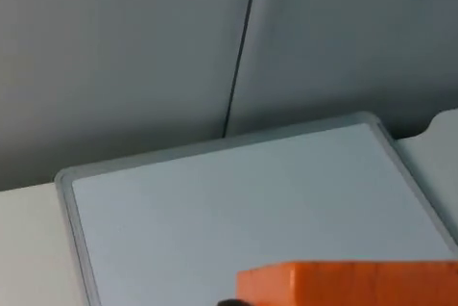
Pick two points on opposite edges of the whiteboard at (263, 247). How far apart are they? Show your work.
Real size ≈ 37.8 cm
Opposite edges: (88, 292), (428, 206)
Size in pixels = sqrt((428 - 88)^2 + (292 - 206)^2) = 351 px
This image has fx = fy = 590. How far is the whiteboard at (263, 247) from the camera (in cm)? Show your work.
Depth = focal length * real size / size in pixels = 590 * 37.8 / 351 = 63.5 cm
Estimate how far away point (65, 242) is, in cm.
62.0
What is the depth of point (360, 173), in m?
0.674
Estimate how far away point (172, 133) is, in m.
0.721
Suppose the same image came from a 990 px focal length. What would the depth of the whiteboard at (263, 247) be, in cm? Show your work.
Depth = focal length * real size / size in pixels = 990 * 37.8 / 351 = 106.6 cm
